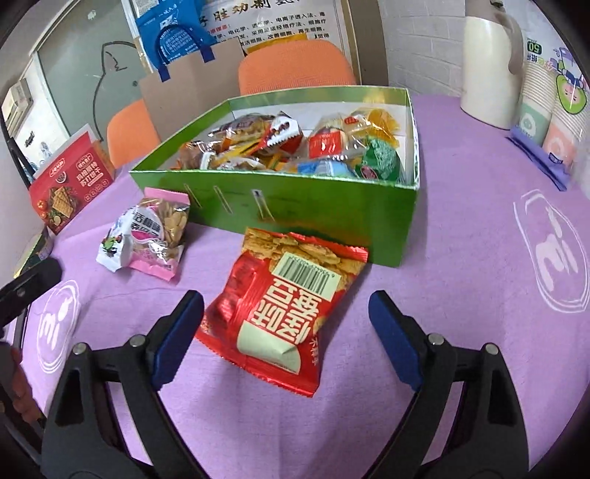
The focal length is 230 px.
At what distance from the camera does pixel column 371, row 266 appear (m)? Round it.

around 0.15 m

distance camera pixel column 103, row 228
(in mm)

around 279 mm

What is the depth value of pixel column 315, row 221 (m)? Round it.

around 0.14 m

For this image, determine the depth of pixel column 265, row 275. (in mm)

around 122 mm

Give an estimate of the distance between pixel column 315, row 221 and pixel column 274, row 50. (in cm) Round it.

around 68 cm

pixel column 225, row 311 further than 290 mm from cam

no

